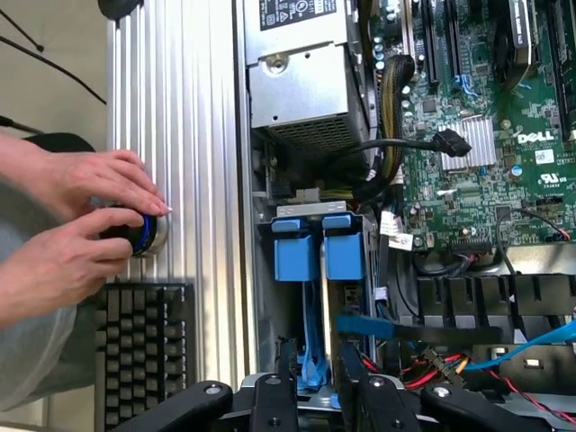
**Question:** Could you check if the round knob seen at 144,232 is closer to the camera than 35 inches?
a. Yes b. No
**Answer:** a

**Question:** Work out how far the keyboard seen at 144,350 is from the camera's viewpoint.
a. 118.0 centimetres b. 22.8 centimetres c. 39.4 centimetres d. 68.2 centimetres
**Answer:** c

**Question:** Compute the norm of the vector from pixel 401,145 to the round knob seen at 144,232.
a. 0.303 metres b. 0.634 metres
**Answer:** a

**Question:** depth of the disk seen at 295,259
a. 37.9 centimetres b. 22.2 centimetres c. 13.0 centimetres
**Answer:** b

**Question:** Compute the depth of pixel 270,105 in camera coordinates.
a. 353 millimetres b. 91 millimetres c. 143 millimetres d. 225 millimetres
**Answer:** d

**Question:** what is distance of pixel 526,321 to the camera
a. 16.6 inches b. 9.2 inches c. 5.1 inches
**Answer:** b

